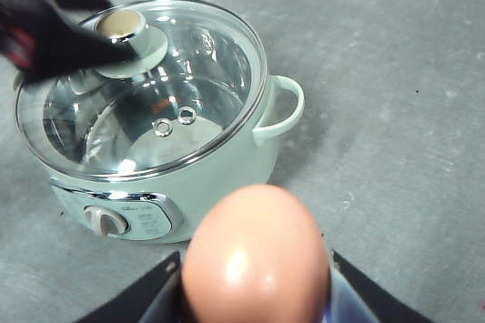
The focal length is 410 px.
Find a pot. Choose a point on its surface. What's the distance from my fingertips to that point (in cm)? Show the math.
Where the fingertips would meet: at (253, 261), depth: about 13.4 cm
Pot: at (228, 170), depth: about 36.1 cm
Ahead = object depth - fingertip depth = 36.1 - 13.4 = 22.7 cm
Right of the fingertips: about -2.2 cm
Down from the fingertips: about -3.6 cm
Straight-line distance = sqrt(ahead^2 + right^2 + down^2) = sqrt(22.7^2 + (-2.2)^2 + (-3.6)^2) = 23.1 cm
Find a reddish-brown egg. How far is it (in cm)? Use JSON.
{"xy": [257, 279], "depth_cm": 9.9}
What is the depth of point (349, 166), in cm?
47.3
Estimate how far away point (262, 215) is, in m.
0.112
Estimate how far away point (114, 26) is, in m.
0.342
